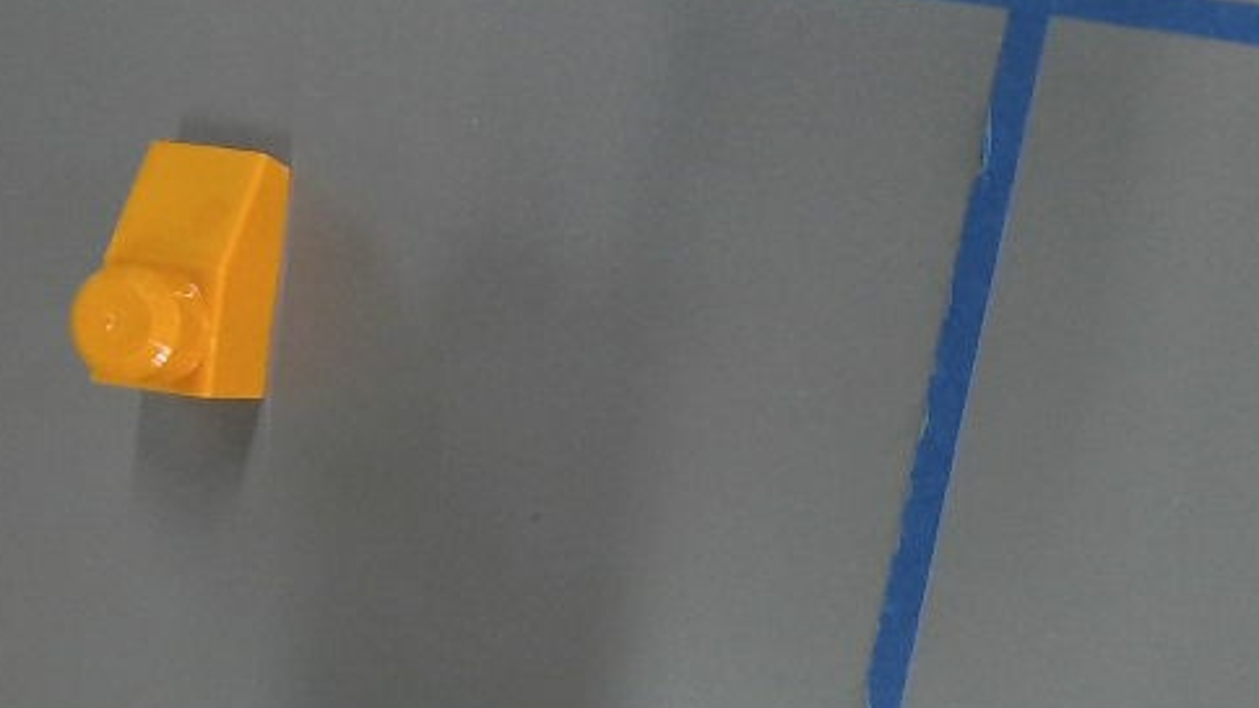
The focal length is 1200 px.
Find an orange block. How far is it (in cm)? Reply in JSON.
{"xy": [175, 308], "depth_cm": 28.0}
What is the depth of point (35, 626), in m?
0.339
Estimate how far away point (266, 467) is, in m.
0.329
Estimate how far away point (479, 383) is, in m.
0.320
